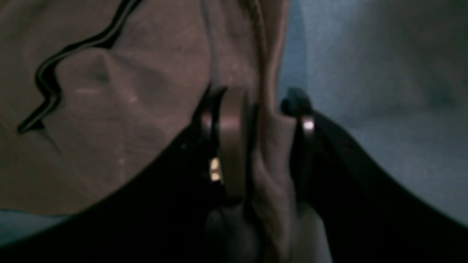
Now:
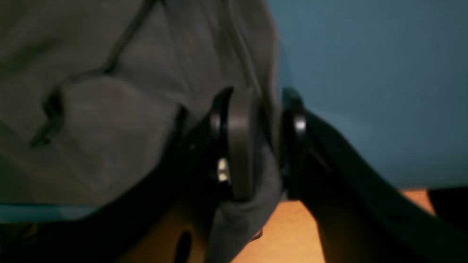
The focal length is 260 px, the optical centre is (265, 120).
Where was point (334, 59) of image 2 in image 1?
out of view
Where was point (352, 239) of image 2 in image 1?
on the gripper
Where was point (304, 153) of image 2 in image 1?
on the gripper
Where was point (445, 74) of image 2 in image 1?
out of view
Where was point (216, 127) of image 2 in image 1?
on the gripper
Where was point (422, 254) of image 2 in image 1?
on the gripper
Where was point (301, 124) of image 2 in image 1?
on the gripper
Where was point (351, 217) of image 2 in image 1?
on the gripper
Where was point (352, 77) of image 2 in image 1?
out of view
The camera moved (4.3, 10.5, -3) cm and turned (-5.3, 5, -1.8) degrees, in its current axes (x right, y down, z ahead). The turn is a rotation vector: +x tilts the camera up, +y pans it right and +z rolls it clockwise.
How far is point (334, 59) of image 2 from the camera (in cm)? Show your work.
Match in image 1: out of view, so can't triangulate
Depth ≈ 14.0 cm
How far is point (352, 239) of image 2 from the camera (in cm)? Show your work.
Match in image 1: it moves with the camera, so can't triangulate
Depth ≈ 6.5 cm
